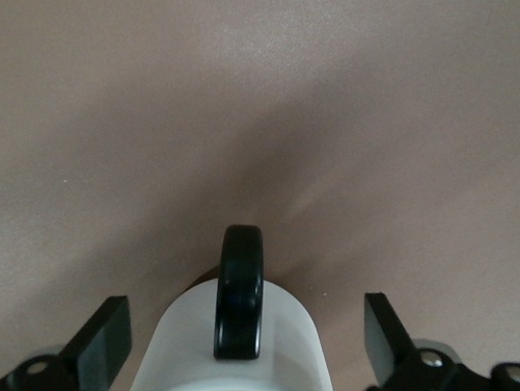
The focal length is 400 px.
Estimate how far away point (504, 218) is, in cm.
21.5
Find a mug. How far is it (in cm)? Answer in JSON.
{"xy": [189, 341], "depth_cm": 15.8}
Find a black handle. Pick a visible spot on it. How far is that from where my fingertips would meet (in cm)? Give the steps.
Where the fingertips would meet: pixel (248, 301), depth ~ 16.4 cm
Black handle: pixel (241, 288), depth ~ 14.5 cm
Ahead = object depth - fingertip depth = 14.5 - 16.4 = -1.9 cm
Right of the fingertips ~ -0.1 cm
Down from the fingertips ~ -1.1 cm
Total distance = sqrt(ahead**2 + right**2 + down**2) = sqrt((-1.9)**2 + (-0.1)**2 + (-1.1)**2) = 2.2 cm
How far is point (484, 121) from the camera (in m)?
0.20
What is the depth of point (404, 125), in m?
0.20
